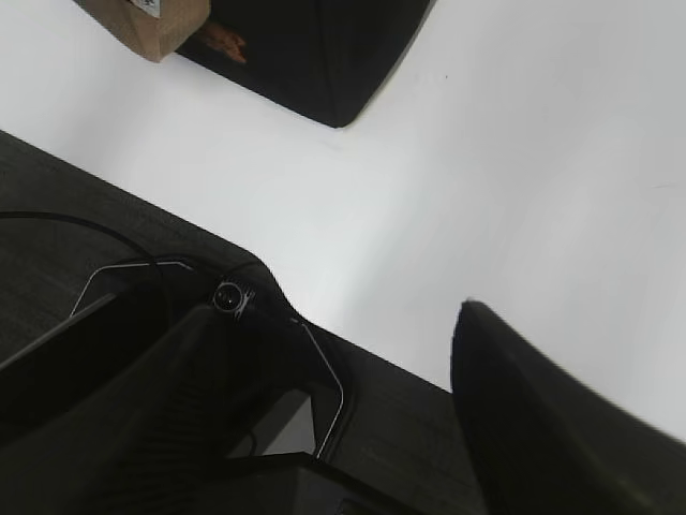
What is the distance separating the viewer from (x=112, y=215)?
128.8cm

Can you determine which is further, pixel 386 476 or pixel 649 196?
pixel 386 476

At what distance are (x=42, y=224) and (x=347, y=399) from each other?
0.863 meters

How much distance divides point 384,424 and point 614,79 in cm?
100.7

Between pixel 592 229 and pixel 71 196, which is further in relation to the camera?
pixel 71 196

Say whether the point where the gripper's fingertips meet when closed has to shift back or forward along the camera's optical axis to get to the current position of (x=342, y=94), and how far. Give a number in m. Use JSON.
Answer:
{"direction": "forward", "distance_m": 0.196}

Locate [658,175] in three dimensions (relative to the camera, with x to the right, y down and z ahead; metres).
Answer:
(0.201, -0.040, 0.340)

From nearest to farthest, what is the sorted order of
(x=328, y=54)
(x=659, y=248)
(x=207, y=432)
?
1. (x=207, y=432)
2. (x=328, y=54)
3. (x=659, y=248)

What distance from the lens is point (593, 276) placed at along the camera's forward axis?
1.107ft

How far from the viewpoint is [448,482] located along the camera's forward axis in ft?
3.884

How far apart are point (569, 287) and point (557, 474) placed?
0.291 m

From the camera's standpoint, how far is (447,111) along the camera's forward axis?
1.163 feet

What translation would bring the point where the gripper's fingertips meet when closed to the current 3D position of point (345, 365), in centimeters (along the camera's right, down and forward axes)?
(0.2, 27.0, 109.8)

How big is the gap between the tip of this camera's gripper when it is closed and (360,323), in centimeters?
22.8

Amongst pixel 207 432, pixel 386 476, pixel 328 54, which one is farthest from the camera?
pixel 386 476

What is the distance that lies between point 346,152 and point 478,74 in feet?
0.337

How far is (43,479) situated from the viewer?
6.0 centimetres

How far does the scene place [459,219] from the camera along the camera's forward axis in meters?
0.348

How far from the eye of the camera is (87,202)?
1.298 metres

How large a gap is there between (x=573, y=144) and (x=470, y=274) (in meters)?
0.109

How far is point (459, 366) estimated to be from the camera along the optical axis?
11.5cm

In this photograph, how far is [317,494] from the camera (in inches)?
12.24

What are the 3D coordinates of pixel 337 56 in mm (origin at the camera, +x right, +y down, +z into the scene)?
(-4, -96, 279)

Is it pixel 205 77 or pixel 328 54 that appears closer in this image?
pixel 328 54

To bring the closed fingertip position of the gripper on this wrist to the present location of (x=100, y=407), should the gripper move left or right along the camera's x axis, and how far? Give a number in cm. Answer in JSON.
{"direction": "left", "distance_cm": 3.5}

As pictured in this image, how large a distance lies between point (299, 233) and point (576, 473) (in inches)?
11.72

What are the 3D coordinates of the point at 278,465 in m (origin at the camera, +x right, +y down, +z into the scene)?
(-0.041, 0.138, 0.322)
